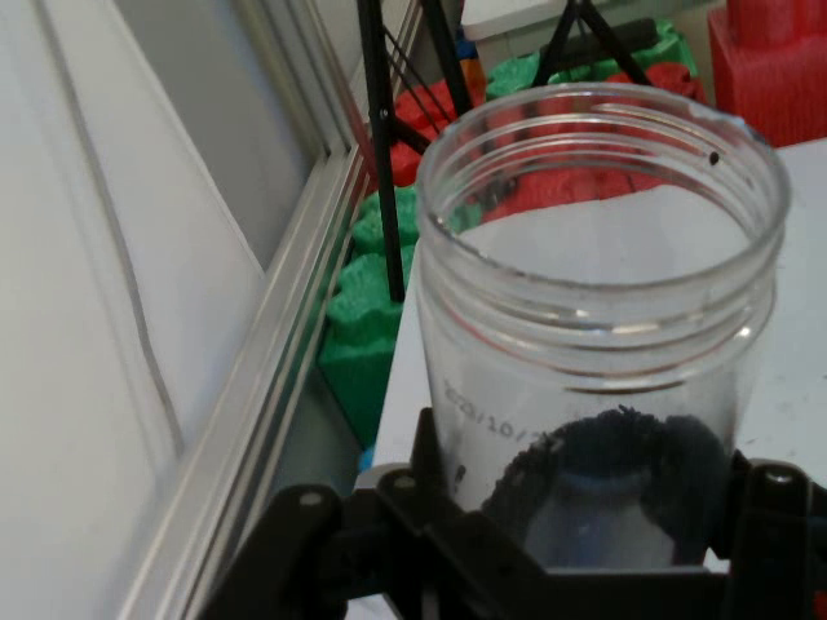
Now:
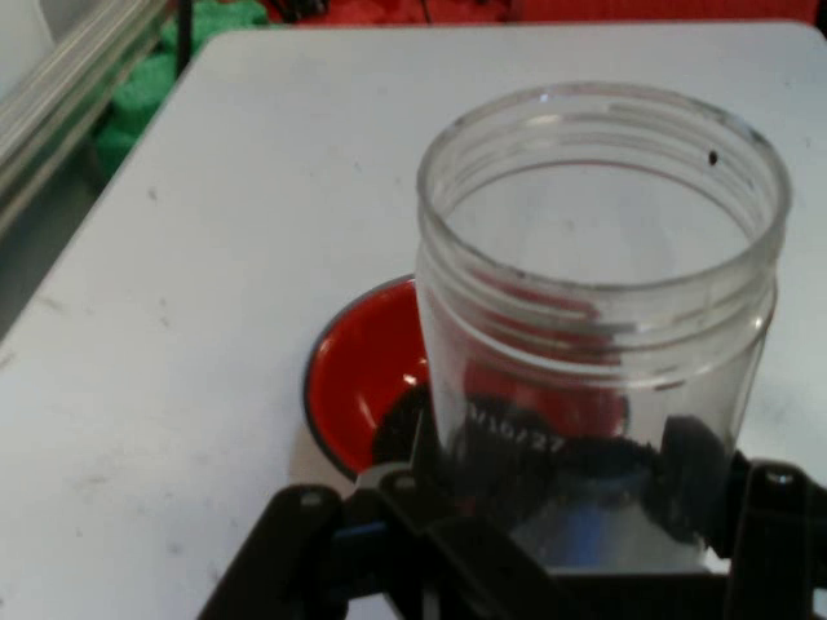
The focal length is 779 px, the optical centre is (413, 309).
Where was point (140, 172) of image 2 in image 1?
[402, 414]
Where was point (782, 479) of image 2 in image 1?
on the gripper
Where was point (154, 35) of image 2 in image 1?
[346, 234]
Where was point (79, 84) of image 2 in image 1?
[300, 311]
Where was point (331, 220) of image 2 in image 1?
hidden
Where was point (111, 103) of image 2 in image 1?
[328, 316]
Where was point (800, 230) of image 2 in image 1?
out of view
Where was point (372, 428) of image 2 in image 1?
out of view
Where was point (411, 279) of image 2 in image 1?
hidden
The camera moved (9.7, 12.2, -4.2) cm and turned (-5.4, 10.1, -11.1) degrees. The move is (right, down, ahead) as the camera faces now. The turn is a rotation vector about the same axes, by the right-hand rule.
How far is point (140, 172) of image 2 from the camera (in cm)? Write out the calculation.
Same point in image 1: (402, 414)
Lens distortion: small
Corrected for the turn = (402, 414) rotated by (5.4, -10.1, 11.1) degrees = (251, 324)
Disparity in y = 324 - 172 = 152 px
Pixels from centre = 324 - 309 = 15 px
Depth = (focal length * move down - pixels from centre * move ahead) / disparity = (779 * 12.2 - 15 * (-4.2)) / 152 = (9503.8 - (-63)) / 152 = 9566.8 / 152 = 62.9 cm
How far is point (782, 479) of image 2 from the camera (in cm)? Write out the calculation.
Same point in image 1: it moves with the camera, so can't triangulate
Estimated depth ≈ 14.5 cm
